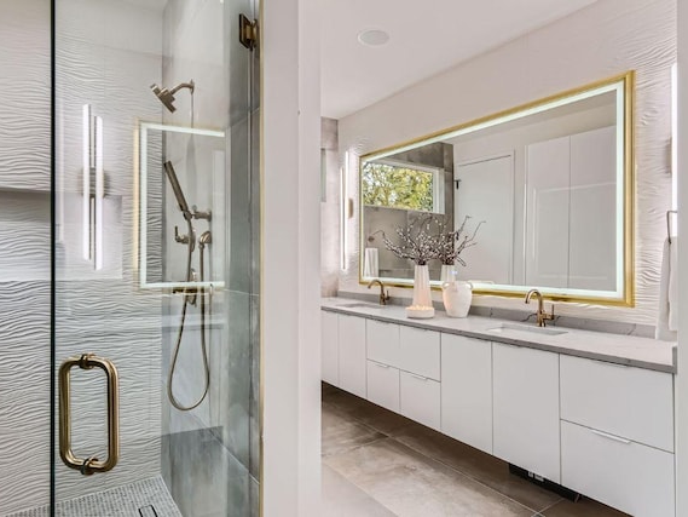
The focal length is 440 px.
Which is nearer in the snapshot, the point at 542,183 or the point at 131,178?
the point at 131,178

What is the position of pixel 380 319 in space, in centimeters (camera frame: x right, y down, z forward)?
(26, 43, 319)

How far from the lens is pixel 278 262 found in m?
1.25

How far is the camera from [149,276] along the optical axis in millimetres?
1481

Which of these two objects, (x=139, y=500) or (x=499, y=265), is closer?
(x=139, y=500)

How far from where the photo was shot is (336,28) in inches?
112

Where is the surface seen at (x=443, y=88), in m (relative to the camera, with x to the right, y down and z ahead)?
(0.77, -1.32, 3.44)

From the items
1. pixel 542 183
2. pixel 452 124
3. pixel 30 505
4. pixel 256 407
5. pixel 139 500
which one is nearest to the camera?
pixel 256 407

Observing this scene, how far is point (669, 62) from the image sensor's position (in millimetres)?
2158

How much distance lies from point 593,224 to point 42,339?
9.51ft

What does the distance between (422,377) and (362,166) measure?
230 cm

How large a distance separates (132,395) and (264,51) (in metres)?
1.17

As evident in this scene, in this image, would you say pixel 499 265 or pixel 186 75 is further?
pixel 499 265

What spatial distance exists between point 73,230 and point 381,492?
1.87m

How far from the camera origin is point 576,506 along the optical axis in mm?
2117

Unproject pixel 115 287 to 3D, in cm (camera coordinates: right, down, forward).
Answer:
(-76, 10, 149)

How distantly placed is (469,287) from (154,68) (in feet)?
7.74

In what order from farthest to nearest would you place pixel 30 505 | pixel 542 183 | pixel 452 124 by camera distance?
pixel 452 124
pixel 542 183
pixel 30 505

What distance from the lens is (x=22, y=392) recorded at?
2055 mm

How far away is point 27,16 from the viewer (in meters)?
2.10

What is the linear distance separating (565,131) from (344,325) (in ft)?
6.88

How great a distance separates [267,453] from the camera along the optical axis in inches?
48.4

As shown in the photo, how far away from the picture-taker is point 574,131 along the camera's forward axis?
262cm
